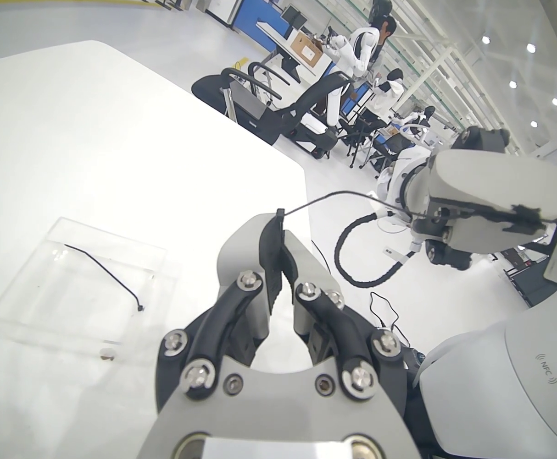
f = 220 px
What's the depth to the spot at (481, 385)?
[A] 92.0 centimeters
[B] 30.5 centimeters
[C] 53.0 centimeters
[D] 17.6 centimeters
B
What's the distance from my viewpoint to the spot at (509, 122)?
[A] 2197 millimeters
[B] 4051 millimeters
B
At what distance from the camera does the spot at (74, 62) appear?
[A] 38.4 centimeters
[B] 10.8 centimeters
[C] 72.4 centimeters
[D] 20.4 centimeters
A
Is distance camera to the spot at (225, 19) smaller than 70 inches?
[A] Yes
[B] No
B
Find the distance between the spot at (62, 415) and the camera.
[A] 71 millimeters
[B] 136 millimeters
B
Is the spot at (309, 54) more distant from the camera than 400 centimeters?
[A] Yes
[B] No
B
